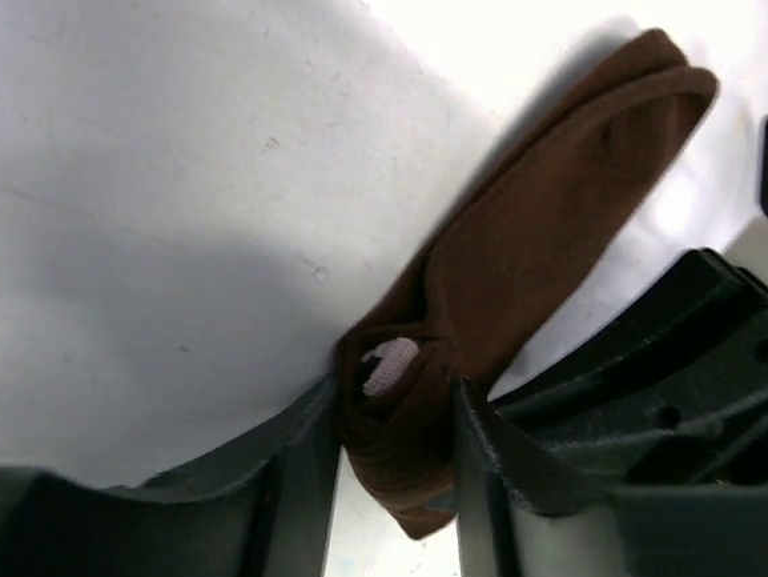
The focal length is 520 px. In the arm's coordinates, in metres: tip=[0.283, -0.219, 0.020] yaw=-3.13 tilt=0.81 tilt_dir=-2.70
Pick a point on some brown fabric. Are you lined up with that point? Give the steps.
Brown fabric: pixel (529, 236)
Where the gripper would land if lowered straight down: (395, 385)
Error right in the picture: about 0.065 m
Error up in the picture: about 0.025 m
Picture right, in the arm's axes = (cos(yaw), sin(yaw)) = (cos(-3.13), sin(-3.13)) = (-1.000, -0.012)
Picture up, in the arm's axes = (-sin(yaw), cos(yaw)) = (0.012, -1.000)
Move = error right * picture right + error up * picture up = 0.065 * (-1.000, -0.012) + 0.025 * (0.012, -1.000) = (-0.065, -0.026) m
New position = tip + move = (0.283, -0.219) + (-0.065, -0.026) = (0.218, -0.245) m
Distance to move = sqrt((-0.065)^2 + (-0.026)^2) = 0.070 m
Lined up (within 0.02 m)? 0.070 >= 0.02, so no
